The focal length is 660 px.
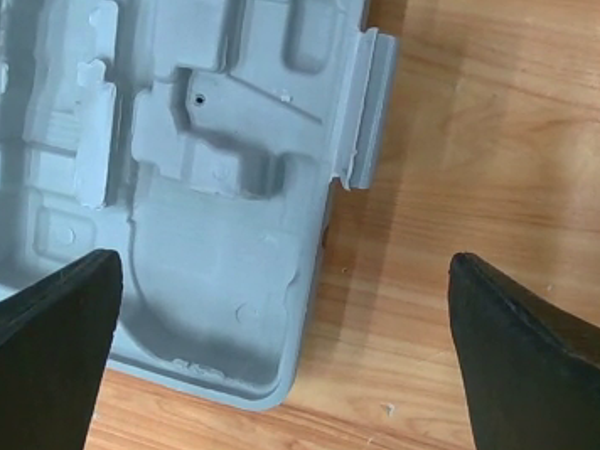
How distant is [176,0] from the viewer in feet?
0.639

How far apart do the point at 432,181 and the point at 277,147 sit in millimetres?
50

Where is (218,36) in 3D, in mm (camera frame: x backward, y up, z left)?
(-194, 57, 24)

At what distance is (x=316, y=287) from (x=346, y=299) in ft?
0.073

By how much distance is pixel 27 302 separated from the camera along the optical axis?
0.112m

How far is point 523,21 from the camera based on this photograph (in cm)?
18.8

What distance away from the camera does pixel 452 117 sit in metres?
0.199

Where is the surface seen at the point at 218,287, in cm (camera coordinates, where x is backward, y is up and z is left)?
(-22.6, -2.1, 2.8)

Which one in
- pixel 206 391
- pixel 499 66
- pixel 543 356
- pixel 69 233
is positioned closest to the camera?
pixel 543 356

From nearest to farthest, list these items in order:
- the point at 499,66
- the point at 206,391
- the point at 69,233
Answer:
1. the point at 499,66
2. the point at 206,391
3. the point at 69,233

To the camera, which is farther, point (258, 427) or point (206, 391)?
point (258, 427)

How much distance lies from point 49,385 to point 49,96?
0.140m

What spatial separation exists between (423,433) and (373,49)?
5.21 inches

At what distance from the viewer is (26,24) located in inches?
8.50

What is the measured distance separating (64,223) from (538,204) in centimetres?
16.1

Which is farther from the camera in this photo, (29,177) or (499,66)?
(29,177)

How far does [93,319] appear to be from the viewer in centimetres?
13.5

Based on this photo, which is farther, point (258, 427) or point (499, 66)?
point (258, 427)

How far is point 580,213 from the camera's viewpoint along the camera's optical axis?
0.641 feet

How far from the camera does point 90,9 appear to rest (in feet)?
0.705

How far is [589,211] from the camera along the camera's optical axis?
0.639 ft

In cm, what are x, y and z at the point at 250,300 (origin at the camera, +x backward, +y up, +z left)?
(-22.4, -2.5, 1.7)

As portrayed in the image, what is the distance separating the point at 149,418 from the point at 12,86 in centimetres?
13.0
